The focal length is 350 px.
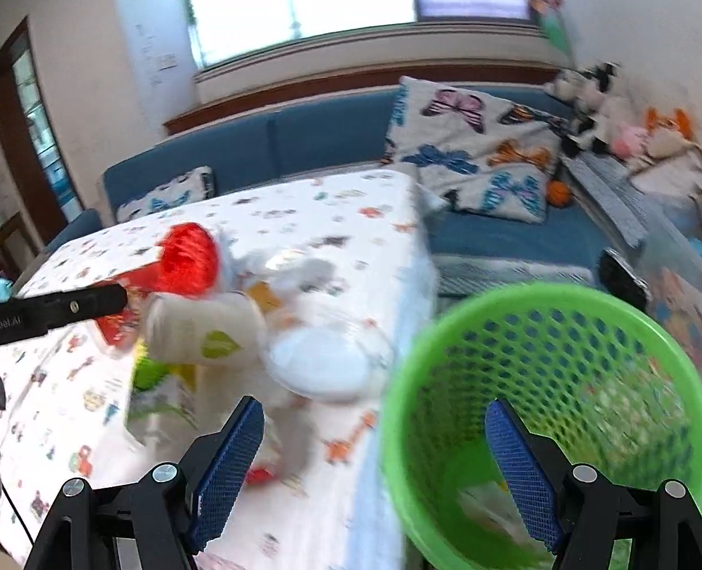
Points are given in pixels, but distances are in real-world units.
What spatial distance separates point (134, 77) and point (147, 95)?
13.7 cm

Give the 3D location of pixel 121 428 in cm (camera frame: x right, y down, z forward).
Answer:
(-22.2, 13.0, 25.9)

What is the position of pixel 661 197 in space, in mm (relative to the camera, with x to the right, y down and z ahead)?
(653, -204, 507)

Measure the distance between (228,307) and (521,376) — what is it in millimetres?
302

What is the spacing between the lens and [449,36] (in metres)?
1.472

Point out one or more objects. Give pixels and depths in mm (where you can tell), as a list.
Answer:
- blue sofa [280,151]: 1305 mm
- glossy perforated plastic basket [541,335]: 300 mm
- clear plastic lid [323,358]
- matt printed cloth [349,216]: 476 mm
- smooth paper cup [201,335]: 239 mm

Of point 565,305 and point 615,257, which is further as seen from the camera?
point 615,257

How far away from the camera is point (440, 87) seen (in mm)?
1024

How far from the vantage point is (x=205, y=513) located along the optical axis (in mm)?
64

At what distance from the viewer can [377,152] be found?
122.7 cm

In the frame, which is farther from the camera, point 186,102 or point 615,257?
point 186,102

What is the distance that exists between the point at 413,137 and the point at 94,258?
992mm

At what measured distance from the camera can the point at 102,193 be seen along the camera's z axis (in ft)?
5.080

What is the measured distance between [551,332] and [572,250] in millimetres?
664

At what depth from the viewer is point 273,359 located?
0.858ft

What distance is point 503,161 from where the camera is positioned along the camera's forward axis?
1.001 meters

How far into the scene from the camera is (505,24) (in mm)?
1372

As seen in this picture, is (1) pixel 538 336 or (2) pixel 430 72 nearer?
(1) pixel 538 336
